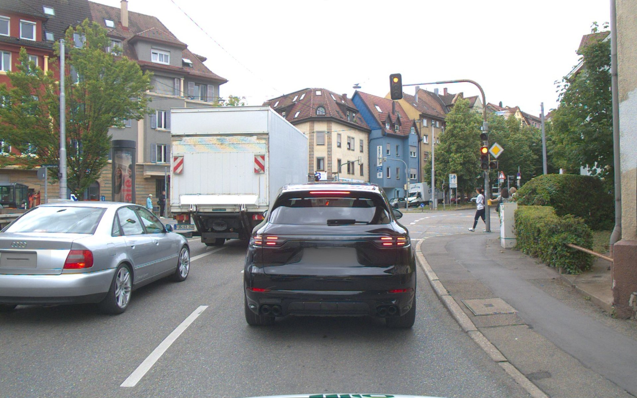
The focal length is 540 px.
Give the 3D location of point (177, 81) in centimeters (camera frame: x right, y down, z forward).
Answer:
(-1498, -1113, 5480)

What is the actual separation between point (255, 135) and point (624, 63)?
8.58 meters

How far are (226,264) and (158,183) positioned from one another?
1881 inches

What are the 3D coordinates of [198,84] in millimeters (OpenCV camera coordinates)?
(-13356, -11328, 57264)

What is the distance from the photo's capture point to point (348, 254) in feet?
18.3

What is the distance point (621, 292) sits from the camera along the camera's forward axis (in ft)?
20.5

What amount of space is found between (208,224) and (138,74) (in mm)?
20683

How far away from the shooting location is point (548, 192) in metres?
15.5

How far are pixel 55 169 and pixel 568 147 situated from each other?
23.8m

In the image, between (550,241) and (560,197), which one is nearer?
(550,241)

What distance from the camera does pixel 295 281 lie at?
18.1 ft

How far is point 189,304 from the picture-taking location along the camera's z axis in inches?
289

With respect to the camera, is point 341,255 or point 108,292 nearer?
point 341,255

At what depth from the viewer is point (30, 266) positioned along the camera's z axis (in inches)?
236

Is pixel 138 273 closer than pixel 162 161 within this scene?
Yes

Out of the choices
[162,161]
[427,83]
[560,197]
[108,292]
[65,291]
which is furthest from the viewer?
[162,161]

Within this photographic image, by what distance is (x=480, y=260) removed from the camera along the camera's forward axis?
11037 mm

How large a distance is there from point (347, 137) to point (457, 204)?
17062 mm

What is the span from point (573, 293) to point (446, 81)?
14961mm

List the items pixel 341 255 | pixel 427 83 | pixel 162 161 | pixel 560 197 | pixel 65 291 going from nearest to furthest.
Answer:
pixel 341 255, pixel 65 291, pixel 560 197, pixel 427 83, pixel 162 161

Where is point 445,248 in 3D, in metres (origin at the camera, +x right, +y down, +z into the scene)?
(3.15, 1.29, 13.86)

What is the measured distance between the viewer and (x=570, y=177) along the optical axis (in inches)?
637

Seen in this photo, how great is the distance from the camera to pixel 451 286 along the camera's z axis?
27.9ft
